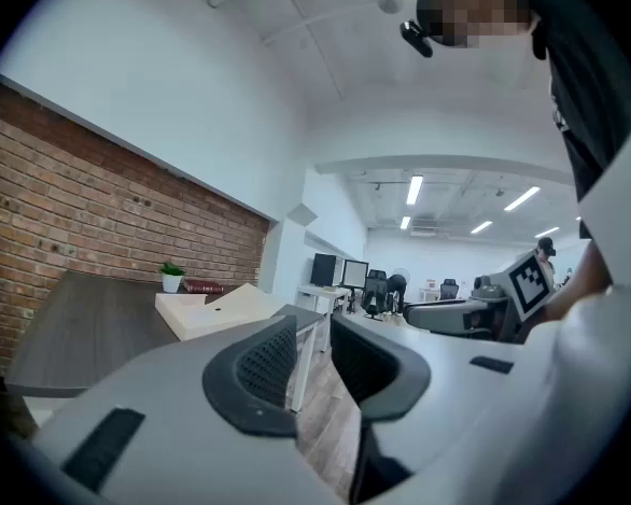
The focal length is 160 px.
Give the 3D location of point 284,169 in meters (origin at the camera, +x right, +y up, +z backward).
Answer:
(-0.318, 0.852, -1.528)

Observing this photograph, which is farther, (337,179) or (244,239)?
(337,179)

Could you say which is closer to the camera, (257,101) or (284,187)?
(257,101)

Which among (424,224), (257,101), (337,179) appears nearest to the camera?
(257,101)

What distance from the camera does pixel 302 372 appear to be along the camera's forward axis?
92.2cm

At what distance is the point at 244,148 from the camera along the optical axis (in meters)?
1.056

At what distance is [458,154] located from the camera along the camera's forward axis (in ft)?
3.379

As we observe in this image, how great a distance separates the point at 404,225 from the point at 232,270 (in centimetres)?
510.5

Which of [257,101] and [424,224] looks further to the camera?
[424,224]

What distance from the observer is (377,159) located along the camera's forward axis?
4.628 feet

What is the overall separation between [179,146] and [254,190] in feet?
2.140

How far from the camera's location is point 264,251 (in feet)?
5.266

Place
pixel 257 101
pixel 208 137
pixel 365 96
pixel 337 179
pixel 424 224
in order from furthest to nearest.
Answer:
pixel 424 224, pixel 337 179, pixel 365 96, pixel 257 101, pixel 208 137

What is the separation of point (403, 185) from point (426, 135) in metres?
2.348

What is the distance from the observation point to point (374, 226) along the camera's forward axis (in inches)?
214.64

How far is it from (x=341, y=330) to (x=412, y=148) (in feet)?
5.798

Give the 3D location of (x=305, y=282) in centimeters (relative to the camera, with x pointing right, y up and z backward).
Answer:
(-15.1, -44.9, -238.6)

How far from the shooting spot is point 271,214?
4.787ft

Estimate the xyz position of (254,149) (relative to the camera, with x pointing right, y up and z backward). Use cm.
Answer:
(-50.5, 84.7, -113.9)

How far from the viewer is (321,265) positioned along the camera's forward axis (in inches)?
94.37

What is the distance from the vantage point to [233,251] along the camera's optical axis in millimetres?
1281

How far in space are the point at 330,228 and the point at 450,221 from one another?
4.780 metres

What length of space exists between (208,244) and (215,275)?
0.246 metres
